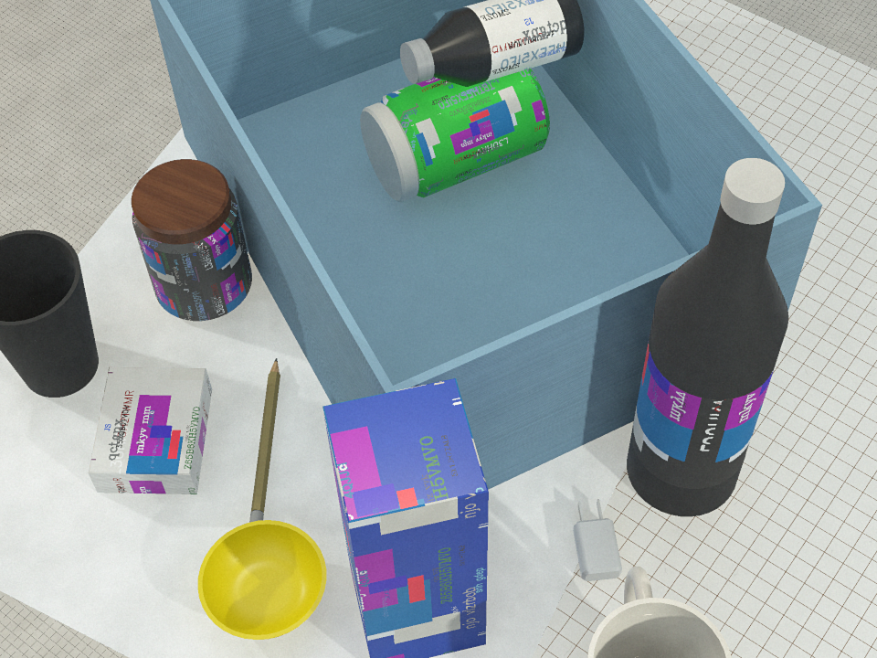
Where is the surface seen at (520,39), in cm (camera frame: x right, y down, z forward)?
(5.9, -20.9, 100.7)

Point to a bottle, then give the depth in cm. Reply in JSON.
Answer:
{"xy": [711, 354], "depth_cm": 77.8}

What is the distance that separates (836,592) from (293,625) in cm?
35.0

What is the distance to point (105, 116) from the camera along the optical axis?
206.3cm

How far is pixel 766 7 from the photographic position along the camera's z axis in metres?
2.163

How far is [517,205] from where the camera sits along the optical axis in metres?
1.086

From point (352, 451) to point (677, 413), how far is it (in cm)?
21.7

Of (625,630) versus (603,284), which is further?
(603,284)

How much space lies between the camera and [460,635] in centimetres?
86.4

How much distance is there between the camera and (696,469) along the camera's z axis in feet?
2.886

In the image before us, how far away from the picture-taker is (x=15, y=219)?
195.5cm

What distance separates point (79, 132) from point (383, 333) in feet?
3.848

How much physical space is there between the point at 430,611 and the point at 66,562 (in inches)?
10.37

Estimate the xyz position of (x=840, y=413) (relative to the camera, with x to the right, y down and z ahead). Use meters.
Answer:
(0.282, 0.059, 0.977)

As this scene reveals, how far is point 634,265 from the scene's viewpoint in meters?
1.050

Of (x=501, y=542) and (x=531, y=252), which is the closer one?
(x=501, y=542)

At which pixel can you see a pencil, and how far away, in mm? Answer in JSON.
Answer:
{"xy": [265, 444], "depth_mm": 963}

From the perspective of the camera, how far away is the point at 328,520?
938 mm

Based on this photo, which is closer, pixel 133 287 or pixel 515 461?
pixel 515 461
